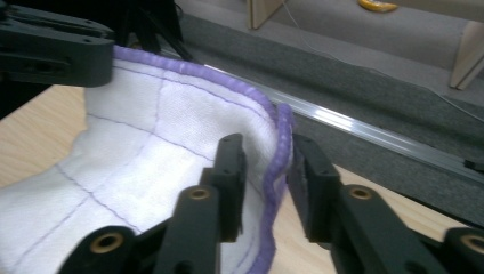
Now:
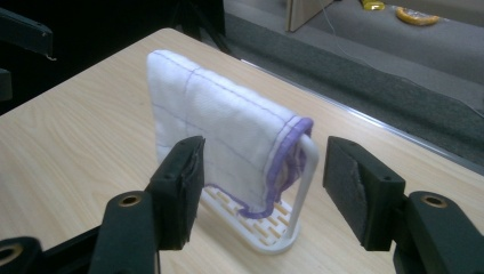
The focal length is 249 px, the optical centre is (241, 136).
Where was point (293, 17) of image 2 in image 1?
[255, 14]
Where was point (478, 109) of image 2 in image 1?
[444, 95]
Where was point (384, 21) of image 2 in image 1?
[346, 9]
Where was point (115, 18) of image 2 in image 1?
hidden
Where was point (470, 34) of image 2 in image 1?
[430, 18]
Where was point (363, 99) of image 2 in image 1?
[334, 96]
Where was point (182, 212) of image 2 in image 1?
on the gripper
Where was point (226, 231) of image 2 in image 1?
out of view
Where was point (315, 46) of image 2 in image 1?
[280, 42]
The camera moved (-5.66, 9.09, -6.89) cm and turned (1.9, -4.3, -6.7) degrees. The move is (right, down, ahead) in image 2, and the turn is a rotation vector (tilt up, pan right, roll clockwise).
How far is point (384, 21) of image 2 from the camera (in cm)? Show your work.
Same point in image 1: (346, 9)
Lens distortion: small
With the camera's turn undone = (346, 9) rotated by (-1.9, 4.3, 6.7) degrees = (381, 29)
Disparity in y = 29 - 21 = 8 px, too small to triangulate
Depth ≈ 172.3 cm
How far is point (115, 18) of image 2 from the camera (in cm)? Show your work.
Same point in image 1: hidden, so can't triangulate
Depth ≈ 117.5 cm
